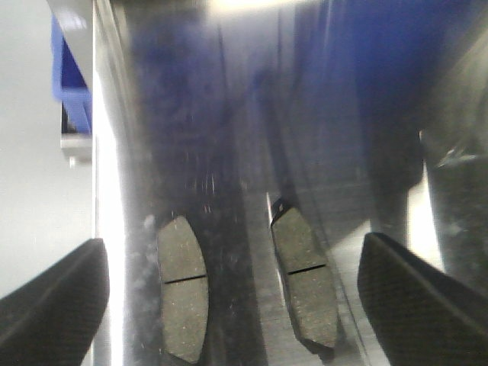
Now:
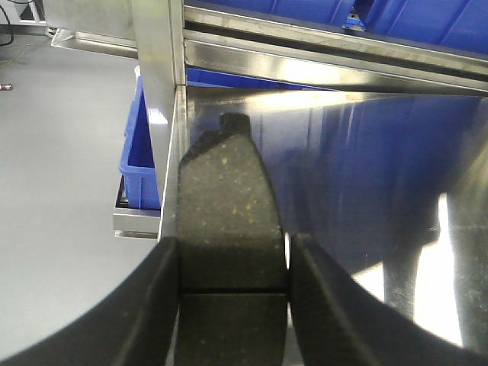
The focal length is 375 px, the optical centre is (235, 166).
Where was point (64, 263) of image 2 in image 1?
[23, 192]
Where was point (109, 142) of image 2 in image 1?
[44, 48]
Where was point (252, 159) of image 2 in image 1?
moved
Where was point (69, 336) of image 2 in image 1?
on the gripper
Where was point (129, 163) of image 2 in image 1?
[63, 85]
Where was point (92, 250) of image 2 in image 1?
[51, 175]
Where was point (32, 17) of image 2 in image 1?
out of view
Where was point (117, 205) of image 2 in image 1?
[64, 130]
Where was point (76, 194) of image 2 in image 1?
[18, 114]
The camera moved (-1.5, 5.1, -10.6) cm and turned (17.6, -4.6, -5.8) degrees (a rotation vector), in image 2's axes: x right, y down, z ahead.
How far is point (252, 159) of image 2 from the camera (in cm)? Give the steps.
In image 1: it moved, so can't triangulate
Depth by eye ≈ 12.2 cm
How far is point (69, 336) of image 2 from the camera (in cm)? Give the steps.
In image 1: it moves with the camera, so can't triangulate
Depth by eye ≈ 6.7 cm
